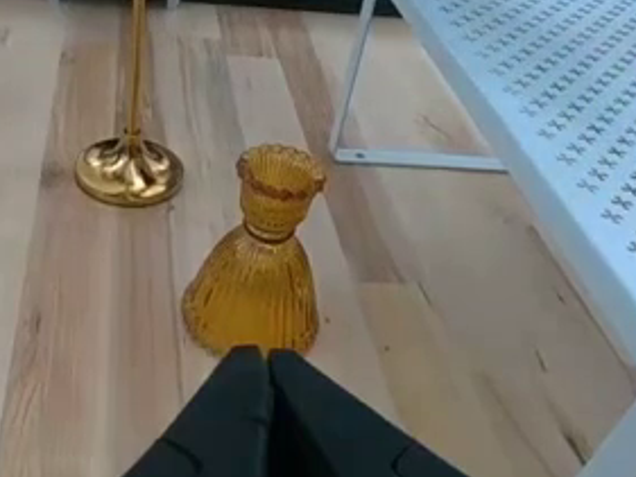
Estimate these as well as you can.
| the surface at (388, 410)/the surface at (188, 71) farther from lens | the surface at (188, 71) |
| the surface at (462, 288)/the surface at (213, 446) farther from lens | the surface at (462, 288) |
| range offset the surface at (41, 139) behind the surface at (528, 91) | 14 centimetres |
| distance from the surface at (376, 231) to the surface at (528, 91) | 15 centimetres |
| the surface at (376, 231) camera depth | 44 centimetres |
